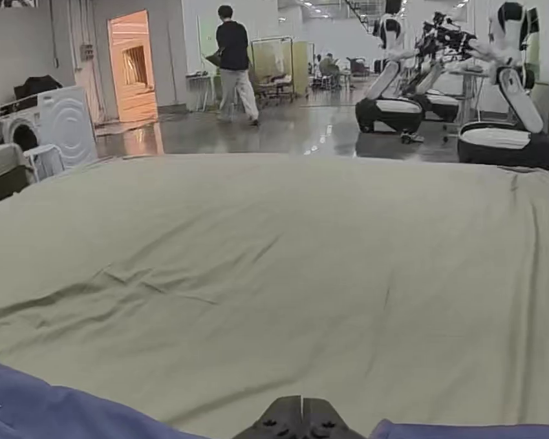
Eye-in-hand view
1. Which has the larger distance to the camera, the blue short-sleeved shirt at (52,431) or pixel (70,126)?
pixel (70,126)
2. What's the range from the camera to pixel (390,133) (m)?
about 3.922 m
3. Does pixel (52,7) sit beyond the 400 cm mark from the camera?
yes
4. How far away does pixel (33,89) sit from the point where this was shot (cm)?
about 267.7 cm
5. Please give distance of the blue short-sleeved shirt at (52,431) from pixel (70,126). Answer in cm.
about 306.1 cm
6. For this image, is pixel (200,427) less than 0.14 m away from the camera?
no
